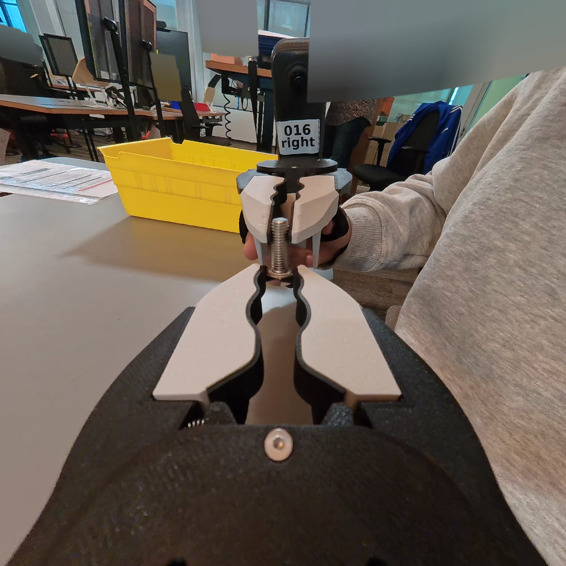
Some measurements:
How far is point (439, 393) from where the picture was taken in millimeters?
It's 64 mm away.
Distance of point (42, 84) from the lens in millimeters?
Around 2803 mm.
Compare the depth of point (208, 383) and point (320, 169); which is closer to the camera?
Pretty sure it's point (208, 383).
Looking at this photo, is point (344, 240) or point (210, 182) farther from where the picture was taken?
Point (210, 182) is further.
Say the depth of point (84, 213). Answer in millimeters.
About 400 mm.
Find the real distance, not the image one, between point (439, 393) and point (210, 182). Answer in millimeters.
About 369 mm.
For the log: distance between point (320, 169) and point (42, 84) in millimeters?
It's about 4487 mm.
